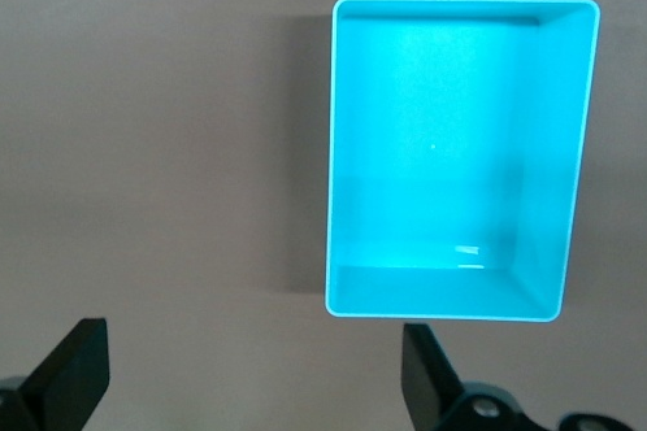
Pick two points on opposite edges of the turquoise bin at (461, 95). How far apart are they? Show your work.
Physical size ≈ 25.5 cm
Edges: (330, 154), (579, 161)
Size in the image = √((579 - 330)² + (161 - 154)²) = 249 px
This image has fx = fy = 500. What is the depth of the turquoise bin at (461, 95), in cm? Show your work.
Distance from the camera = focal length · physical size / size in the image = 500 · 25.5 / 249 = 51.2 cm
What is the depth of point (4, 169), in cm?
60.9
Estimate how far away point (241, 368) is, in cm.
65.3
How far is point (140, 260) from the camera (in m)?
0.63
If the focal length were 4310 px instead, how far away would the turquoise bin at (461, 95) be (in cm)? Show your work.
Distance from the camera = focal length · physical size / size in the image = 4310 · 25.5 / 249 = 441.4 cm
